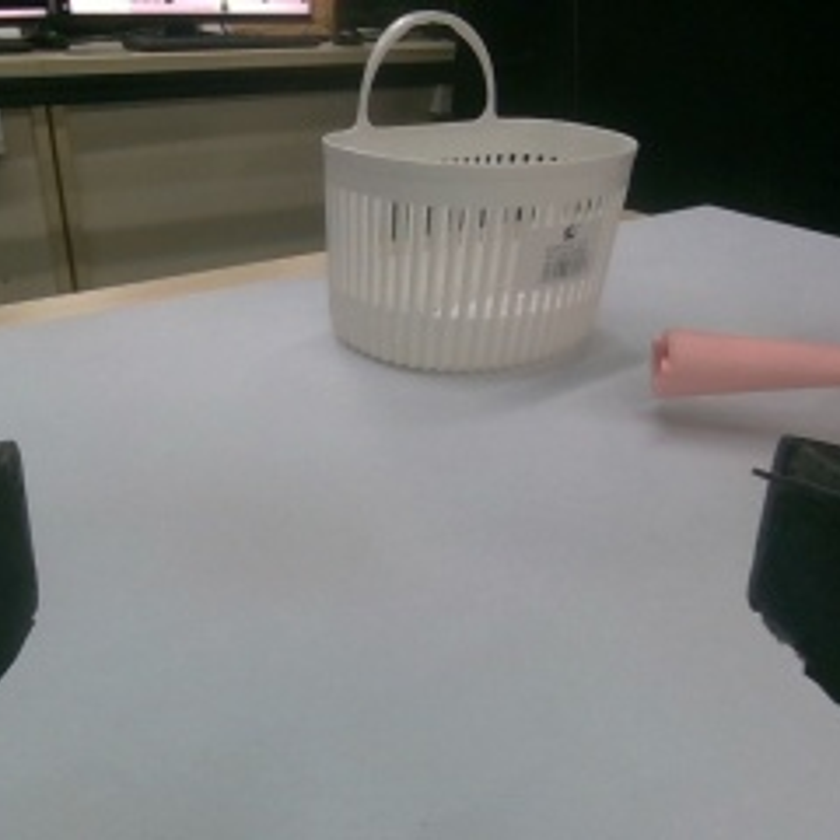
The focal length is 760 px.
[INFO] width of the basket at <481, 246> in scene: 14 cm
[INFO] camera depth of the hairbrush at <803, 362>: 30 cm
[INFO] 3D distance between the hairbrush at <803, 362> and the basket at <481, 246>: 14 cm
